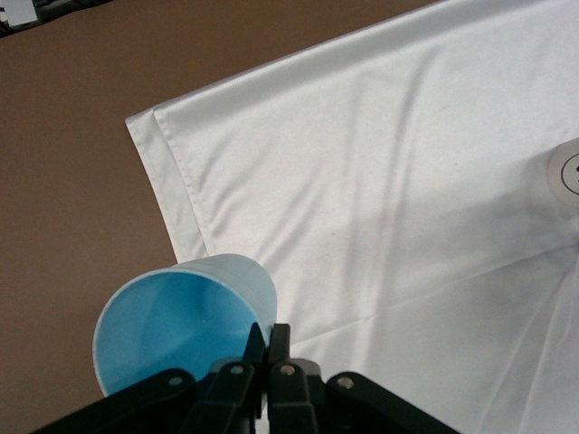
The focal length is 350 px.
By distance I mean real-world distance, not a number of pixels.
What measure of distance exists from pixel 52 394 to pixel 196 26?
20.36 inches

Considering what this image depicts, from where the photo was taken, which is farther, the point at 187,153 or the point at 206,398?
the point at 187,153

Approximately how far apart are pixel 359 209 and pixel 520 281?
0.735ft

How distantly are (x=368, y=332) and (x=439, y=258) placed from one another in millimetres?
130

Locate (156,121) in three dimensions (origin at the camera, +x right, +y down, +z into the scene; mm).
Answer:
(-173, -126, 444)

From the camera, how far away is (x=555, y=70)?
0.43 metres

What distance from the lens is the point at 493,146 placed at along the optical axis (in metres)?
0.44

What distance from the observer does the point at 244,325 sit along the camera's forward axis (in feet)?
0.73

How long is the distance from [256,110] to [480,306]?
378 mm

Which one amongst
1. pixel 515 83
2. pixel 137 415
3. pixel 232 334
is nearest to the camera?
pixel 137 415

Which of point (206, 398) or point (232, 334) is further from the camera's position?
point (232, 334)

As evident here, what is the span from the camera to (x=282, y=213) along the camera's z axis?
44.7cm

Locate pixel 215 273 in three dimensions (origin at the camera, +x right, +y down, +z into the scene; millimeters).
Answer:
(-33, 23, 153)

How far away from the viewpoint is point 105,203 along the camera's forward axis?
45.4 cm

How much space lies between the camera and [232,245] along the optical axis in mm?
449

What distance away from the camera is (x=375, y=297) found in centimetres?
44.6

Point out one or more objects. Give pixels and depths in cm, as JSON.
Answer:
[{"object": "cup", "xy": [171, 330], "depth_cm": 19.4}, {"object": "cloth", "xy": [407, 181], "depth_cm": 44.1}]

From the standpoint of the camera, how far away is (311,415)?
8.9 centimetres
